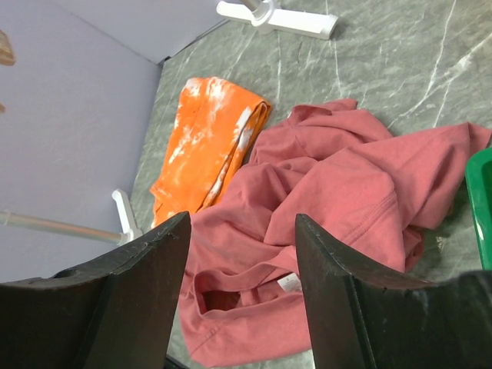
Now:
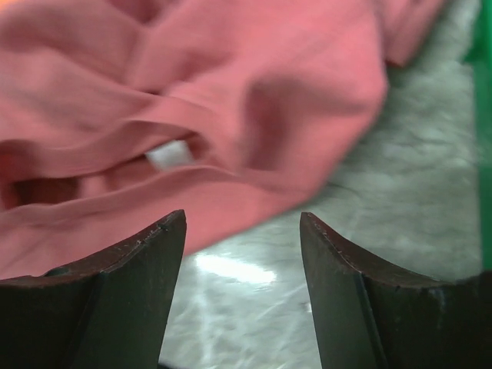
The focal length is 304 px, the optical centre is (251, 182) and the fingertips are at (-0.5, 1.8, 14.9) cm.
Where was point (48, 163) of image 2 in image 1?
[223, 283]
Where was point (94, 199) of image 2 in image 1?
[247, 308]
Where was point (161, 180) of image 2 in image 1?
[283, 298]
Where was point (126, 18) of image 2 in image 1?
[264, 210]
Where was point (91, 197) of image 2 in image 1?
[245, 307]
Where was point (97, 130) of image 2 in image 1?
[248, 266]
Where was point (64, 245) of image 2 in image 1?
[230, 335]
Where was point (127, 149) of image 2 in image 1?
[264, 277]
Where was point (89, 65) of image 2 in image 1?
[244, 232]
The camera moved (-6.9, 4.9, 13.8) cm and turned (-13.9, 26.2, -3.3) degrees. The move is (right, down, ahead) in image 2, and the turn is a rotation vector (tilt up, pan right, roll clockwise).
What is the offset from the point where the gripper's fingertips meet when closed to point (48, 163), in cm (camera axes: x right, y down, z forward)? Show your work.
Same point in image 1: (223, 283)
Lens distortion: small
Corrected for the turn = (223, 283) rotated by (13.9, -26.2, 3.3) degrees = (66, 208)
Disparity in y = 208 - 163 = 45 px
Pixels from centre = 208 - 182 = 26 px
Depth = (focal length * move down - pixels from centre * move ahead) / disparity = (304 * 4.9 - 26 * 13.8) / 45 = (1489.6 - 358.8) / 45 = 1130.8 / 45 = 25.1 cm
Right of the camera: about -17.1 cm
Down from the camera: about -1.6 cm
Offset = (right, down, depth) - fingertips = (-17.1, -1.6, 25.1) - (-0.5, 1.8, 14.9) = (-16.6, -3.4, 10.2) cm
Would closing now pinch that exact spot? no
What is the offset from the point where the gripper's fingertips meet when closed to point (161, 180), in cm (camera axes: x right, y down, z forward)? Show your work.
Same point in image 1: (283, 298)
Lens distortion: small
Corrected for the turn = (283, 298) rotated by (13.9, -26.2, 3.3) degrees = (136, 220)
Disparity in y = 220 - 180 = 40 px
Pixels from centre = 220 - 182 = 38 px
Depth = (focal length * move down - pixels from centre * move ahead) / disparity = (304 * 4.9 - 38 * 13.8) / 40 = (1489.6 - 524.4) / 40 = 965.2 / 40 = 24.1 cm
Right of the camera = (x - centre x) * depth / focal length = (161 - 251) * 24.1 / 304 = -7.1 cm
Down from the camera = (y - centre y) * depth / focal length = (180 - 182) * 24.1 / 304 = -0.2 cm
Offset = (right, down, depth) - fingertips = (-7.1, -0.2, 24.1) - (-0.5, 1.8, 14.9) = (-6.6, -2.0, 9.2) cm
Would closing now pinch that exact spot? no
